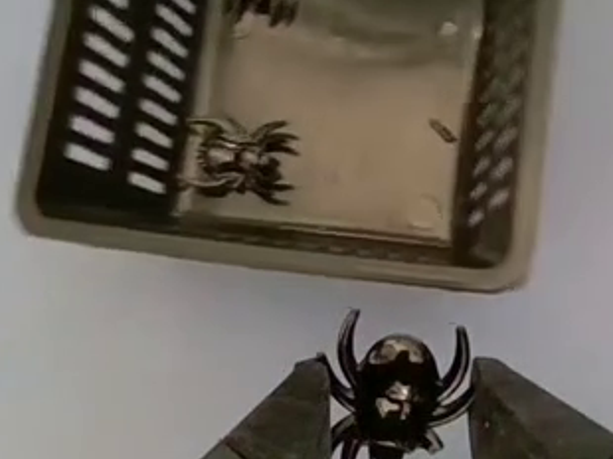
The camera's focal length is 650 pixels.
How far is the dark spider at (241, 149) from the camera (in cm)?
20.0
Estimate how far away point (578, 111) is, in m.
0.181
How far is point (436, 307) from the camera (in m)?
0.183
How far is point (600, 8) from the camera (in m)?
0.182
